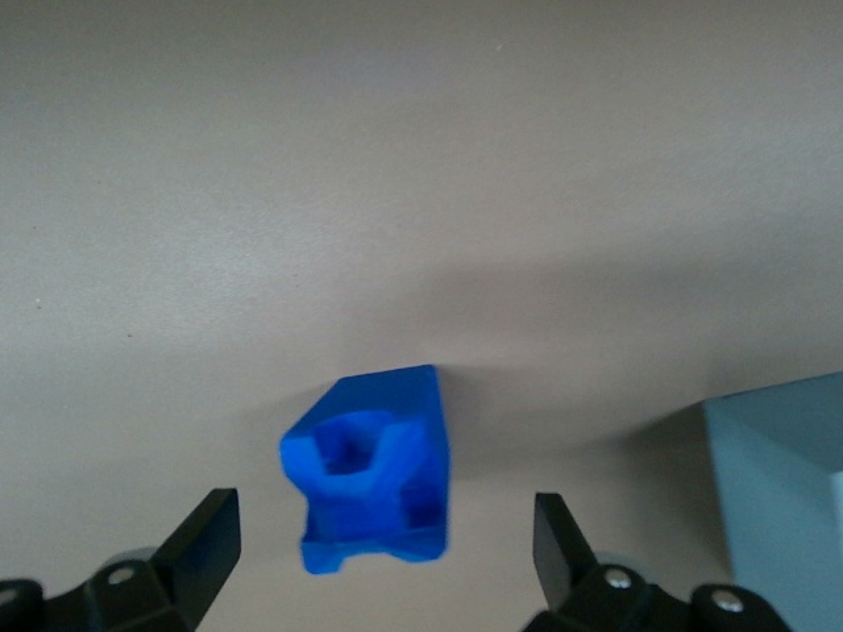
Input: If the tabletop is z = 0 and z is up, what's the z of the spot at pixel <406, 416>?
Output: 7.4 cm
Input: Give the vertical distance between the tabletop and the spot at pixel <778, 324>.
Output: 0.0 cm
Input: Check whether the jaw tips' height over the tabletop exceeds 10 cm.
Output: No
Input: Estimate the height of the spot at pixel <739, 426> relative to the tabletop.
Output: 2.7 cm
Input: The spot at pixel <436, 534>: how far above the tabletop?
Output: 8.0 cm
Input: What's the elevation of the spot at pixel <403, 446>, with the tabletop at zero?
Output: 7.8 cm
